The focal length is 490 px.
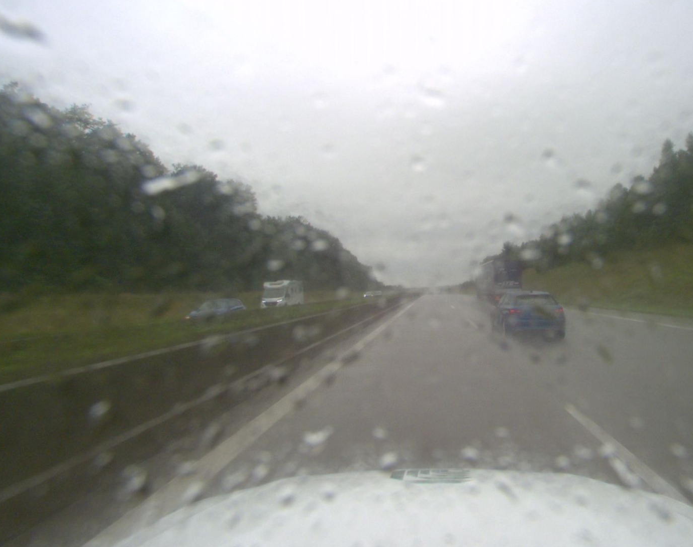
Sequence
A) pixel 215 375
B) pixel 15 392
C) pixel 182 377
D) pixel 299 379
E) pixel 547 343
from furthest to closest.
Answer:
pixel 547 343 → pixel 299 379 → pixel 215 375 → pixel 182 377 → pixel 15 392

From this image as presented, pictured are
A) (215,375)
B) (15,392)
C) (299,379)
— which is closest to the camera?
(15,392)

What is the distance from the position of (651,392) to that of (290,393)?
5.16 metres

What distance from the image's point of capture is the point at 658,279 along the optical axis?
34487 millimetres

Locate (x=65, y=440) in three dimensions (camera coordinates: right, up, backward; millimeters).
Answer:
(-1991, -1210, -3907)

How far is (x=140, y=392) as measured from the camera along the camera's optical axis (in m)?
5.05

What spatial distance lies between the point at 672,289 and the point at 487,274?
15.0 m

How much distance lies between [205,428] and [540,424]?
376 centimetres

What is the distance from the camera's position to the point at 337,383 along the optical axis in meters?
8.01

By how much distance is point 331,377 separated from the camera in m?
8.54

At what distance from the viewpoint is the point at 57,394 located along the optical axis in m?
4.00

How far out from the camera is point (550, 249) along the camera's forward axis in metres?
40.4

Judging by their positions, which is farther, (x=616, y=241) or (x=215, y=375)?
(x=616, y=241)

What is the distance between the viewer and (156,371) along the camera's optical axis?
17.1 ft

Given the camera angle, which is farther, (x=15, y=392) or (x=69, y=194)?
(x=69, y=194)

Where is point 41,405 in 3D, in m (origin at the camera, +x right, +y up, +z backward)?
(-2.10, -0.93, -3.82)

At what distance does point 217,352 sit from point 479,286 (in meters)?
38.2

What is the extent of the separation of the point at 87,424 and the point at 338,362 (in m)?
6.26

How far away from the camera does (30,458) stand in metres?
3.64

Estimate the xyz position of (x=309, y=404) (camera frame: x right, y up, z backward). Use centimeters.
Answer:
(-44, -172, -655)

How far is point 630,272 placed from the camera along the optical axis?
150ft

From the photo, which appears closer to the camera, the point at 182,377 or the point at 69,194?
the point at 182,377

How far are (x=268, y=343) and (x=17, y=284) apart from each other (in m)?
51.1
